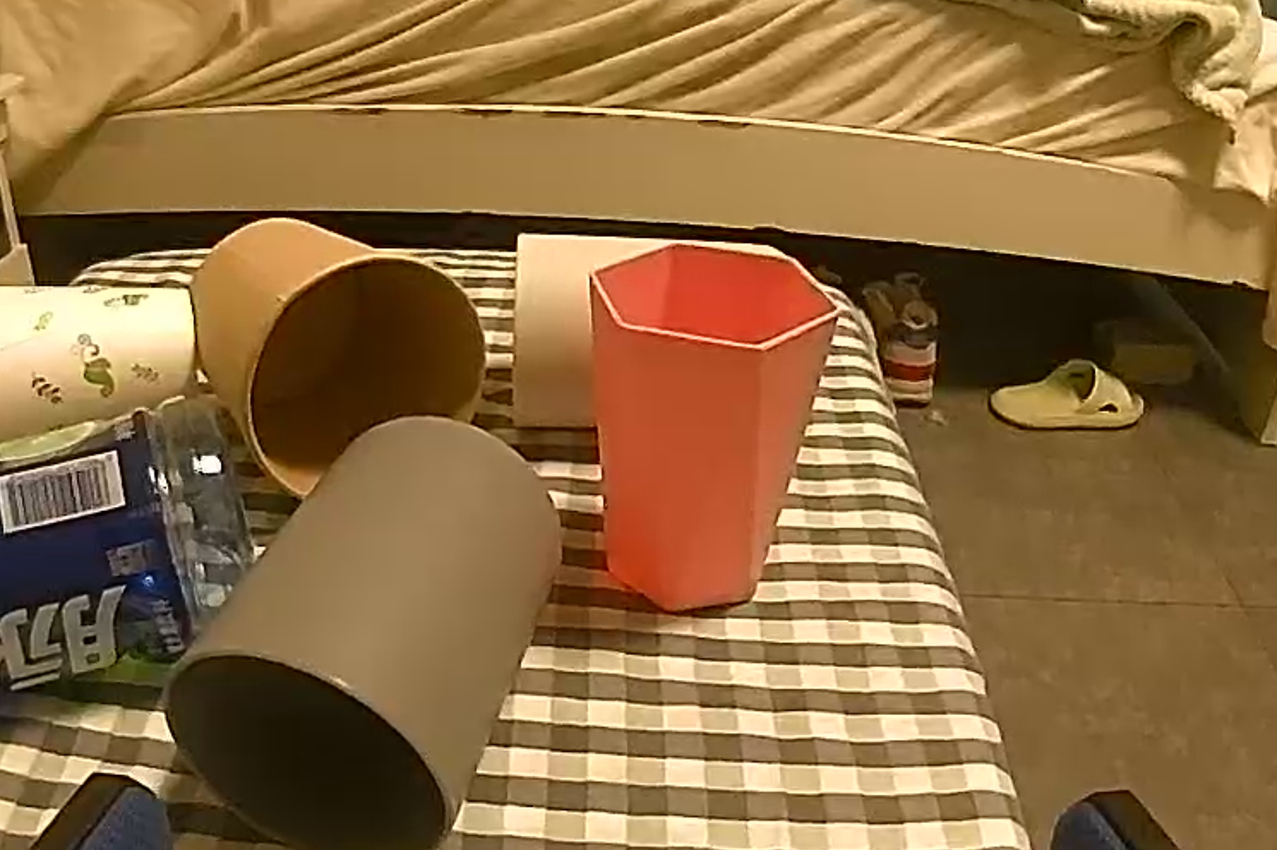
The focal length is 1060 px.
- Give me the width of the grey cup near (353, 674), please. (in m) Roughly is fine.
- About 0.07 meters.
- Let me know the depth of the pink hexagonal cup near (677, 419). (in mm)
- About 279 millimeters.
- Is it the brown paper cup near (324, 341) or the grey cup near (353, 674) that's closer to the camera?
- The grey cup.
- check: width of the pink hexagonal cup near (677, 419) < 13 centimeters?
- Yes.
